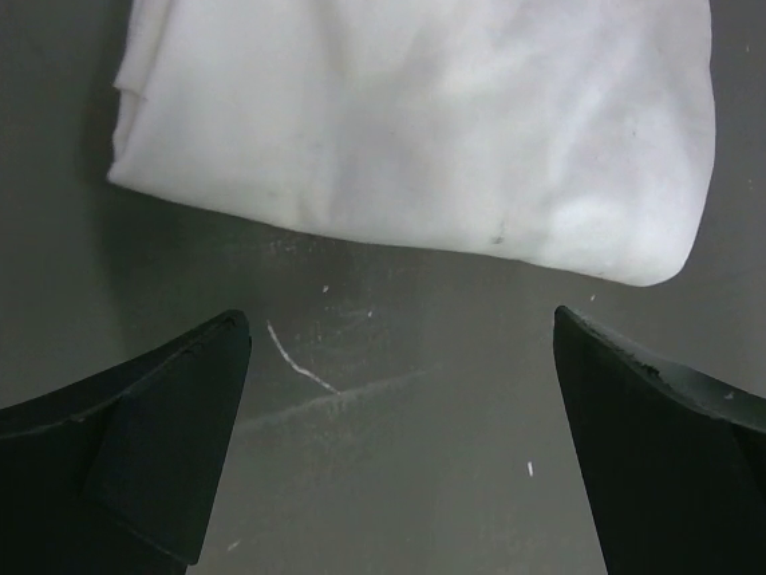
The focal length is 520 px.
My fingers vs the fabric near [493, 93]: how far apart, left to right?
a) right 3 centimeters b) left 3 centimeters
Answer: a
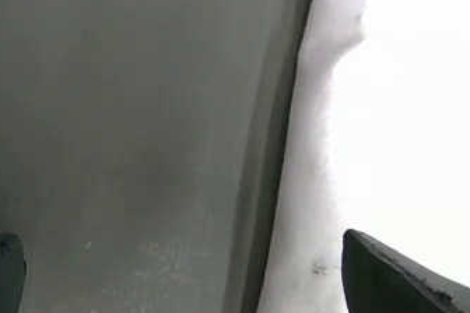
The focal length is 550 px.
My fingers vs the cloth near [453, 132]: how far apart, left to right?
a) left 10 centimeters b) right 10 centimeters
Answer: b
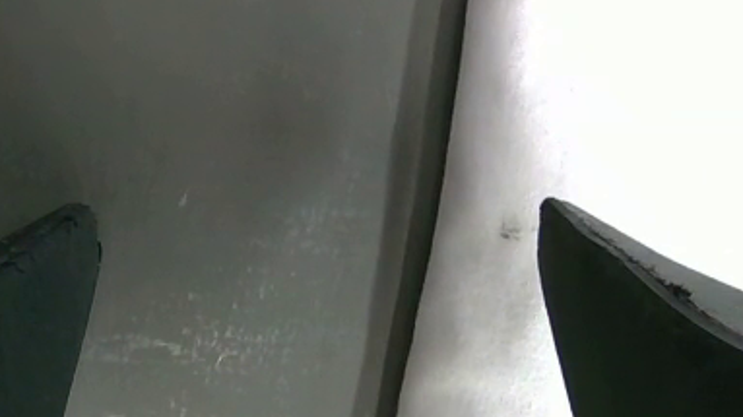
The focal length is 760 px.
My fingers vs the cloth near [693, 45]: how far apart, left to right?
a) right 10 centimeters b) left 10 centimeters
Answer: a
